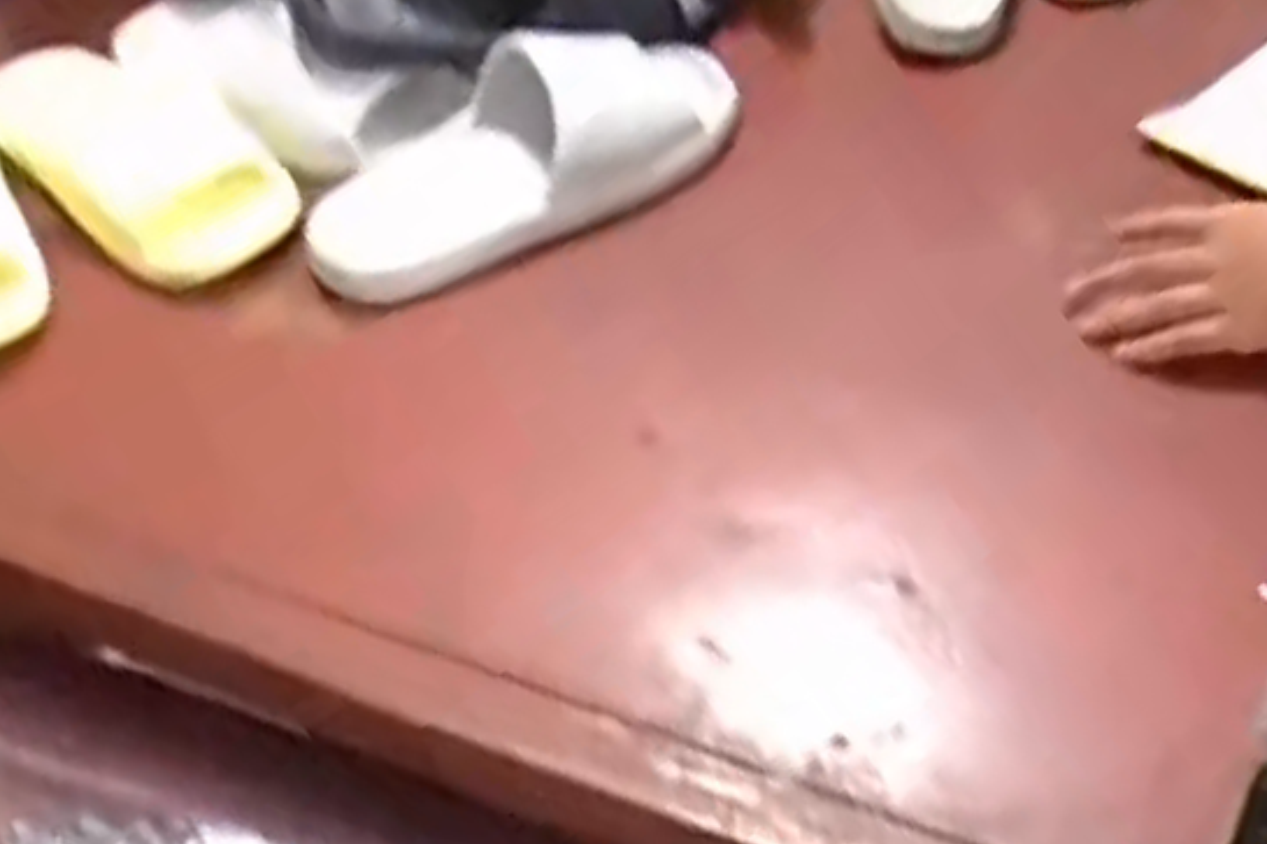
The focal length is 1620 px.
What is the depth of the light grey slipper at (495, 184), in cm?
94.4
